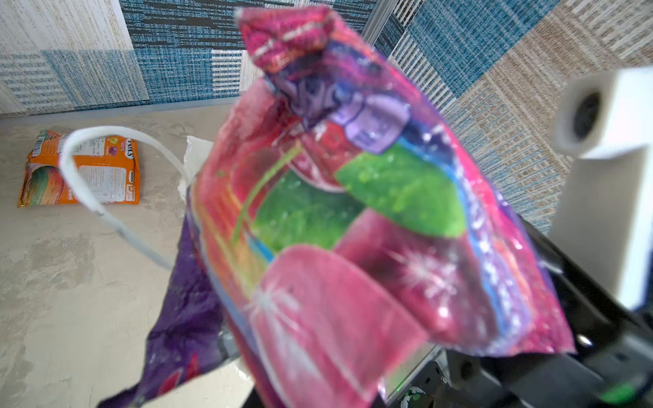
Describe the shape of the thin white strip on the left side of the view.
A curved, open loop
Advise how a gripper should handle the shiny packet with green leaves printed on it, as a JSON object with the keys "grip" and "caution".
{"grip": "Pinch it gently by a crimped end or a fold", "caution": "The thin wrapper is flexible and may crumple or tear if squeezed hard"}
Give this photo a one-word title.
Packets
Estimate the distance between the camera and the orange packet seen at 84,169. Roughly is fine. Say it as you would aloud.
thirty-nine centimetres
